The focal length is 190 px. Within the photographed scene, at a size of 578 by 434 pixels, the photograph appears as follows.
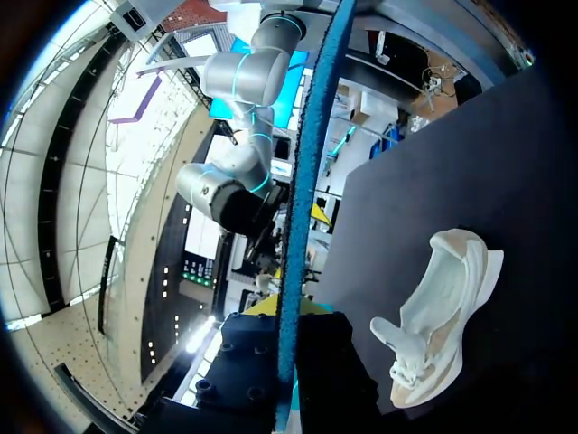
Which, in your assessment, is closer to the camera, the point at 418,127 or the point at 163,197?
the point at 418,127

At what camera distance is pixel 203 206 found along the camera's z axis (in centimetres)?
34.1

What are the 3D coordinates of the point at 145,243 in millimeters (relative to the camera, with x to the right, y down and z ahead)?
(-4269, 662, 4597)

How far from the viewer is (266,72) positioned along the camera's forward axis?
11.49 inches

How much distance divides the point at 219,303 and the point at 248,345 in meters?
7.191

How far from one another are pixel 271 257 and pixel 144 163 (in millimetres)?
5797

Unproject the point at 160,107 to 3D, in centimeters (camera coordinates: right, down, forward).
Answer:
(-329.7, -297.5, 347.5)

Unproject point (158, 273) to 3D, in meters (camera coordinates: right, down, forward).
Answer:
(-4.195, 1.686, 5.041)

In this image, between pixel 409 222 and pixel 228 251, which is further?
pixel 228 251

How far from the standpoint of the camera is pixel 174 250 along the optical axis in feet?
18.708

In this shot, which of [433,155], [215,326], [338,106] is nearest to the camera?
[433,155]

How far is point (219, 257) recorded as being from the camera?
6178 mm

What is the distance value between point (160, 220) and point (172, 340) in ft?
15.340

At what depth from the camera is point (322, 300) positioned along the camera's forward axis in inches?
34.27

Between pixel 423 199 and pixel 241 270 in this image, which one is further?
pixel 241 270

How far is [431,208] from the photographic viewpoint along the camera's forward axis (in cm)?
31.8

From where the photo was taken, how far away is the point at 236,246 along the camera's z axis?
6.189m

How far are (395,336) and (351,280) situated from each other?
0.502m

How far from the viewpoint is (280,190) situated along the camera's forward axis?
0.298 meters

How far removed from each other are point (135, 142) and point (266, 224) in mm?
5326

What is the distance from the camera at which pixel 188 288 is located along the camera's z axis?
602.1cm

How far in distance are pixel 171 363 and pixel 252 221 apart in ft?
25.622

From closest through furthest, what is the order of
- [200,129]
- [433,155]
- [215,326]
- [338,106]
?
[433,155] < [338,106] < [200,129] < [215,326]
